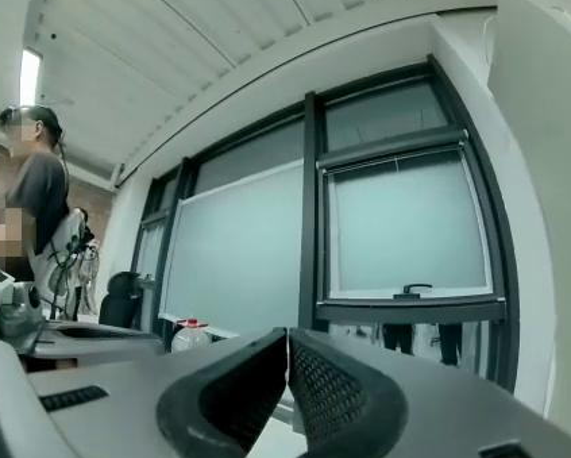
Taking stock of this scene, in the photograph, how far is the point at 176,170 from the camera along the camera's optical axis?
2421 mm

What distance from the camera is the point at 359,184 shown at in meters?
1.109

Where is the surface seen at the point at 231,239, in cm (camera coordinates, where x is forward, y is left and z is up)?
(150.3, 40.6, -8.2)

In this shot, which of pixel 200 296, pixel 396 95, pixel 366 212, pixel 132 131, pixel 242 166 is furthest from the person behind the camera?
pixel 132 131

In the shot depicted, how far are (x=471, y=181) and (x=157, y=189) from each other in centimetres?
331.0

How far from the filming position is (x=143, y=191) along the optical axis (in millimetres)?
2546

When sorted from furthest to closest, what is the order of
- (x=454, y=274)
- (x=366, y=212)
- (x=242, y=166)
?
(x=242, y=166)
(x=366, y=212)
(x=454, y=274)

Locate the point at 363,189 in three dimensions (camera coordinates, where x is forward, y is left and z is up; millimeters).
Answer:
(1086, -437, 219)

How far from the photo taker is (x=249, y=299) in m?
1.270

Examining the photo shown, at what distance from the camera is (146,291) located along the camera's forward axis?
203.9cm

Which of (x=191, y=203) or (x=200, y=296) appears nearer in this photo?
(x=200, y=296)

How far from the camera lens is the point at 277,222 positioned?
4.325 ft

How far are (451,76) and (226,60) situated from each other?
1651 mm

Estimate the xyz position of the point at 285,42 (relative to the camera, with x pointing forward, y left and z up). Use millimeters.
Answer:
(1242, 3, 1428)

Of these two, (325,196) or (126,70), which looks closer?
(325,196)

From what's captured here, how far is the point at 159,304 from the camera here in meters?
1.771

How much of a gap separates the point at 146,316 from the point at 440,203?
273.9cm

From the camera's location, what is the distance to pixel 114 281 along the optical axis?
3.622ft

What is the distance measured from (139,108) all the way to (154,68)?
61.5 cm

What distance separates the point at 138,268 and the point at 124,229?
1.812 feet

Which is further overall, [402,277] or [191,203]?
[191,203]

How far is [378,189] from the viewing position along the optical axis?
1.042 meters

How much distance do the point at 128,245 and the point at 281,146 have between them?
234.5cm
